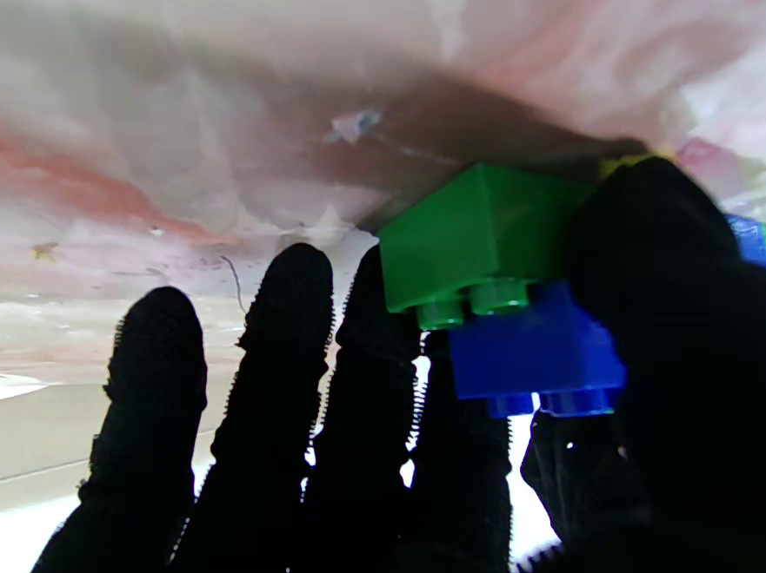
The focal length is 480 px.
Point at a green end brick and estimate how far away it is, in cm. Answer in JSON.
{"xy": [469, 246], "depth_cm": 7.8}
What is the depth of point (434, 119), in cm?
6.8
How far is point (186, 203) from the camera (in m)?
0.088
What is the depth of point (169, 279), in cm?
13.1
